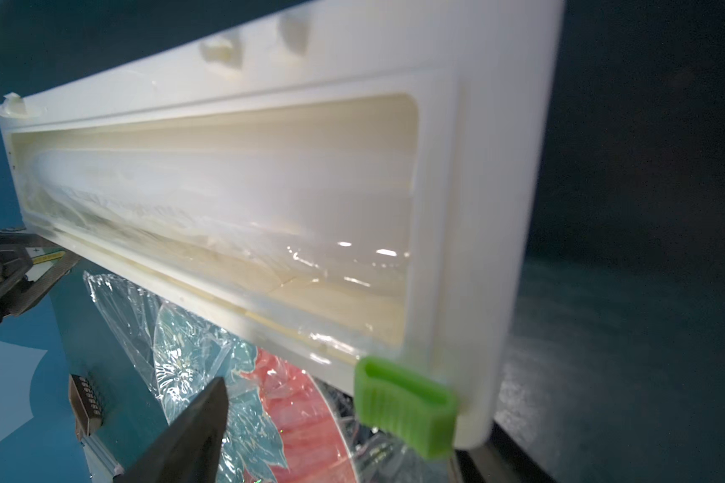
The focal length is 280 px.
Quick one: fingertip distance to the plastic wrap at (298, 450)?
0.141 m
